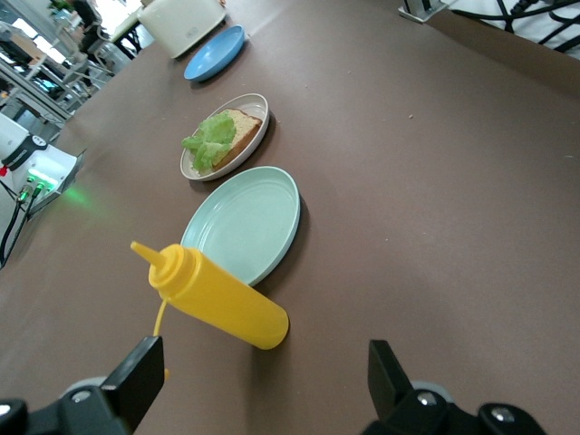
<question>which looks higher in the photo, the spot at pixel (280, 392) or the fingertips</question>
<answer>the fingertips</answer>
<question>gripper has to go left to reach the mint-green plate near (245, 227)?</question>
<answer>yep</answer>
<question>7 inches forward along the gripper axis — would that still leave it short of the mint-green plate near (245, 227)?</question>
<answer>yep</answer>
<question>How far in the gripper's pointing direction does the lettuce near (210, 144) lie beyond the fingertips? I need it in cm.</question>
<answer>40.4 centimeters</answer>
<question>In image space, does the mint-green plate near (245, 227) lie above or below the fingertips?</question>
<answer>above</answer>
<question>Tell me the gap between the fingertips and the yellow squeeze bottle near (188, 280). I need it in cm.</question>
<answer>12.5 centimeters</answer>
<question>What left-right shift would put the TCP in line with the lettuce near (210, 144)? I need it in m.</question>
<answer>left: 0.113 meters</answer>
